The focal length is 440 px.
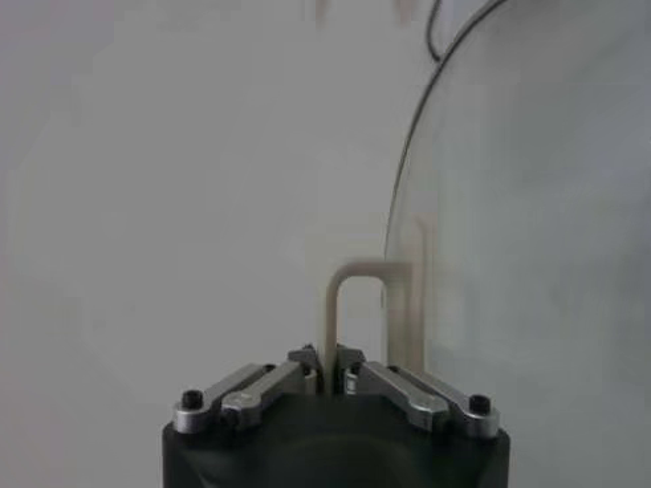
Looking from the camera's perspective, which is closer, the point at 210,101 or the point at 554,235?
the point at 554,235

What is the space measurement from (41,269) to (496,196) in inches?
22.43

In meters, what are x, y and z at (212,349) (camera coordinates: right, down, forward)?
(-0.151, 0.140, 0.573)

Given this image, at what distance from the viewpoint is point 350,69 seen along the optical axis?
23.97 inches

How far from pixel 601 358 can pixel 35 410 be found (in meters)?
0.638

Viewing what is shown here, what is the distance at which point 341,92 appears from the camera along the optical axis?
1.988ft

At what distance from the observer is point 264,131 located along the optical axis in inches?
23.49

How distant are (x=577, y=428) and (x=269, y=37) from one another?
1.875ft

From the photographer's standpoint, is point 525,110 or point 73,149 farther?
point 73,149

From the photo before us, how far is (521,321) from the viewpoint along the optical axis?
1.226 ft

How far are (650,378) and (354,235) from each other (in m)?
0.386

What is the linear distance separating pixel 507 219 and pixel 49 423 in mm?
609

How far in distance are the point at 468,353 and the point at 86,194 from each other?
523 mm

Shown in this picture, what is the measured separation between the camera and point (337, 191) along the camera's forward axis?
596mm

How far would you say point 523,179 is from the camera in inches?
15.11

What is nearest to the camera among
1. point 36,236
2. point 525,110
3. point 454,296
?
point 525,110

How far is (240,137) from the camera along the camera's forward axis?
23.40 inches

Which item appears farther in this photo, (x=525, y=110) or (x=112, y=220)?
(x=112, y=220)

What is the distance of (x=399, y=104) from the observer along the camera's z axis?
1.996 ft

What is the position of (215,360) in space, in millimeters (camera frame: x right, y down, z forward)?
(-147, 154, 573)

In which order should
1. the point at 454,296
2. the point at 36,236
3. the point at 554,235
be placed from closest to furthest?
the point at 554,235 → the point at 454,296 → the point at 36,236

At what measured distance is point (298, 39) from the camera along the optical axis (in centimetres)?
60.8

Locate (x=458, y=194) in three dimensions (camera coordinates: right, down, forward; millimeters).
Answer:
(156, -59, 523)
